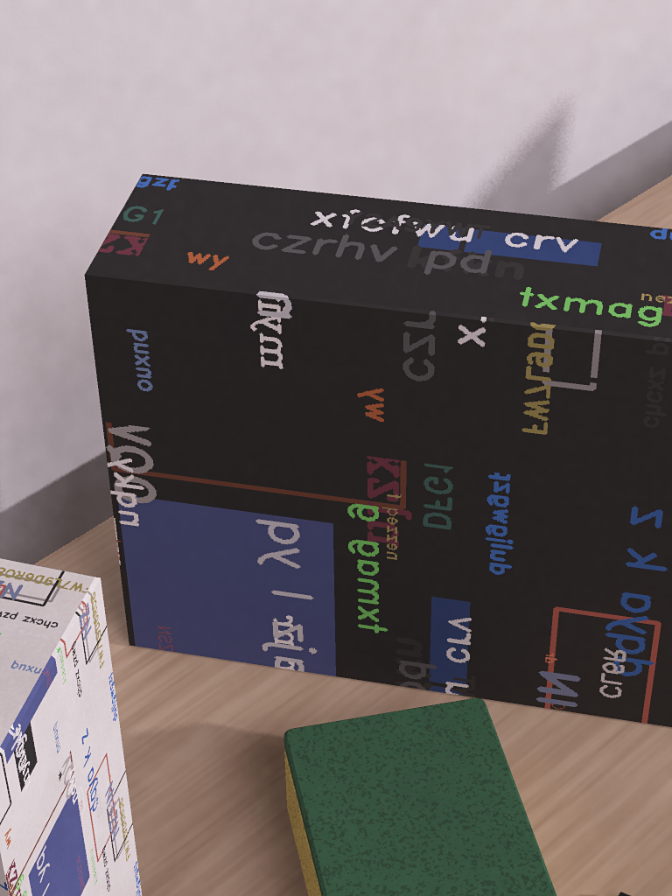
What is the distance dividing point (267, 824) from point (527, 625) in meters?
0.109

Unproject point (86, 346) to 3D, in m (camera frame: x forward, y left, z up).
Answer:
(0.752, 0.103, 0.041)

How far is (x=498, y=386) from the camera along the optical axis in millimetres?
553

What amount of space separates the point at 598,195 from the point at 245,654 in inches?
16.89

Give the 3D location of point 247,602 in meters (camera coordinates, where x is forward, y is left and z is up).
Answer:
(0.636, 0.031, -0.054)

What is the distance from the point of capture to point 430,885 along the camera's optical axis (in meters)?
0.535

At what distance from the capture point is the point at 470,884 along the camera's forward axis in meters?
0.535

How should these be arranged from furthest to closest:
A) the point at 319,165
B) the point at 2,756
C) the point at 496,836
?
the point at 319,165 > the point at 496,836 > the point at 2,756

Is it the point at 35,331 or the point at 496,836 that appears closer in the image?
the point at 496,836

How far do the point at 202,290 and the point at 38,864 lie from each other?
22.1cm

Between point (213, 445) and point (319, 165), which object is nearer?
point (213, 445)

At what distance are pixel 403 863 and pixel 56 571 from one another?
0.197 m

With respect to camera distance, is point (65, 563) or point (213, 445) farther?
point (65, 563)

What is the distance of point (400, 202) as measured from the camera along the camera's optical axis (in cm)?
58.9

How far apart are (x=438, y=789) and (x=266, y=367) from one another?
0.462 ft

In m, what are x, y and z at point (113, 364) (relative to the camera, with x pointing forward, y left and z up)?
(0.581, 0.071, 0.027)

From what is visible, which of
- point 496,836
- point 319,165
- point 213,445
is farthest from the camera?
point 319,165

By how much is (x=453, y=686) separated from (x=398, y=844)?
10.2 cm

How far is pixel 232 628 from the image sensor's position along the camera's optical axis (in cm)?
64.6

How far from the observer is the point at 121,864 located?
437 millimetres

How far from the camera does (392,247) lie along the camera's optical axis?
569mm

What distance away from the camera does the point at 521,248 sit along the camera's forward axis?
22.34 inches

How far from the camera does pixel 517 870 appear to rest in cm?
53.9
